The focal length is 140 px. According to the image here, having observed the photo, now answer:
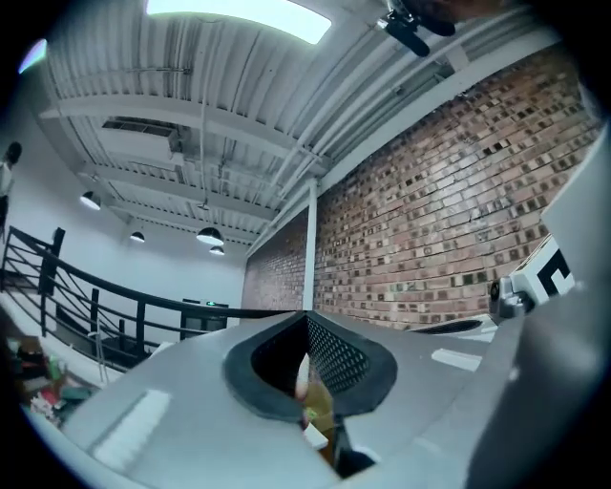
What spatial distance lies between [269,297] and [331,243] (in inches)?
75.76

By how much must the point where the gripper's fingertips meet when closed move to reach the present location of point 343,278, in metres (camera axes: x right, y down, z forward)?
(0.315, 0.262, 1.091)

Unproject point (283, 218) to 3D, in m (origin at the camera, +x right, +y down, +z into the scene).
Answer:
(-0.484, -0.508, 3.045)

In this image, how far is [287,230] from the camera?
2662 mm

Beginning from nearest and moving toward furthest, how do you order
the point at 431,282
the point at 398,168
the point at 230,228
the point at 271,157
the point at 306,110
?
the point at 431,282 < the point at 398,168 < the point at 306,110 < the point at 271,157 < the point at 230,228

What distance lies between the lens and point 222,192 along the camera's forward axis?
2.833 metres

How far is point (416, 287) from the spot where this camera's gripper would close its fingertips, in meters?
0.867

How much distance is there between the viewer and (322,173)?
6.192 feet

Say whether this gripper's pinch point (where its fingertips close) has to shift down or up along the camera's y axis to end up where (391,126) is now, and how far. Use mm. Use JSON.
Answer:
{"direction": "up", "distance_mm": 1118}

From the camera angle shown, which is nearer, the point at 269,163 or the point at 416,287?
the point at 416,287

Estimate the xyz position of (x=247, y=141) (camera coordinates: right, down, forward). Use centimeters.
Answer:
(-66.6, -115.4, 140.2)

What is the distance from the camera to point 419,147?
2.512 feet

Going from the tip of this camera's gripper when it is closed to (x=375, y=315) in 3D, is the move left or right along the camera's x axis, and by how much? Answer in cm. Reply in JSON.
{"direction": "right", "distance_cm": 46.2}

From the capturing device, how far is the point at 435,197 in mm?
663

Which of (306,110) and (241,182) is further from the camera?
(241,182)

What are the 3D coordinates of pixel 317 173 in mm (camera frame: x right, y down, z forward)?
(164, -955, 1892)

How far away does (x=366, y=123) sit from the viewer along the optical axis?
1.406 m

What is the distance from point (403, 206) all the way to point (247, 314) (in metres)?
1.523

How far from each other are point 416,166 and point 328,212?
3.248ft

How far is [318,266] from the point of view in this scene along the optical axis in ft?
5.117

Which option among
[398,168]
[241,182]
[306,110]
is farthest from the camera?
[241,182]

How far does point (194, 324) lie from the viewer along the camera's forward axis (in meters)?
4.913

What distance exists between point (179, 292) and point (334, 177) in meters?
5.504

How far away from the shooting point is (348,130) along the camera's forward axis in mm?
1540

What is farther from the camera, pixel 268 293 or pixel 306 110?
pixel 268 293

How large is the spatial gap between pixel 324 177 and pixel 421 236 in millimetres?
1534

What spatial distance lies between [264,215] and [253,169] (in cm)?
128.5
